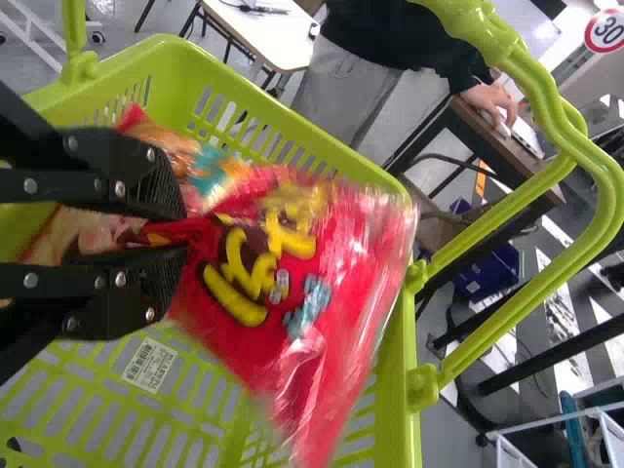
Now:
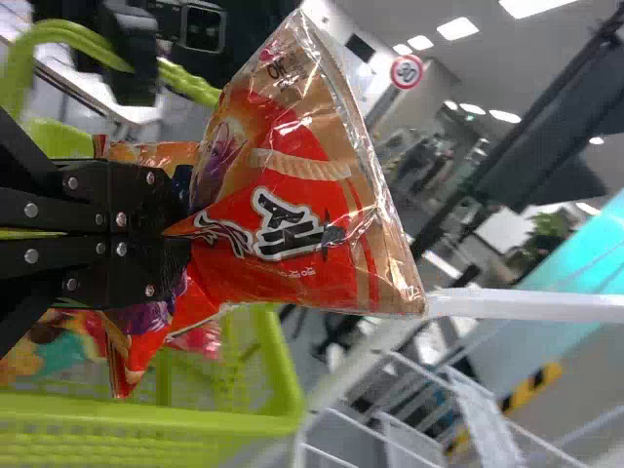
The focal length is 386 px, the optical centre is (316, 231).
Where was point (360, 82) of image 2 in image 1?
[539, 45]
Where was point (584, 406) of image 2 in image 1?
out of view
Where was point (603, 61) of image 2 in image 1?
out of view
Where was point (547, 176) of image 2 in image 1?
out of view
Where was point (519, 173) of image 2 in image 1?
out of view
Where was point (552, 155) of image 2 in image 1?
out of view
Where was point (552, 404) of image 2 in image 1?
out of view
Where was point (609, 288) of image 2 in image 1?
out of view
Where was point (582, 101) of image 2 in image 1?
out of view
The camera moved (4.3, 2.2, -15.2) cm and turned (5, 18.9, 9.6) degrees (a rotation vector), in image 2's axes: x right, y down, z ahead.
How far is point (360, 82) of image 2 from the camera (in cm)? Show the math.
Same point in image 1: (539, 45)
Lens distortion: small
With the camera's turn undone = (539, 45) rotated by (-5, -18.9, -9.6) degrees = (362, 82)
Disparity in x = 362 - 360 = 2 px, too small to triangulate
Estimated depth ≈ 805.5 cm
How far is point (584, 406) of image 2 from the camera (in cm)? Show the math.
Same point in image 1: out of view, so can't triangulate
Estimated depth ≈ 148.0 cm
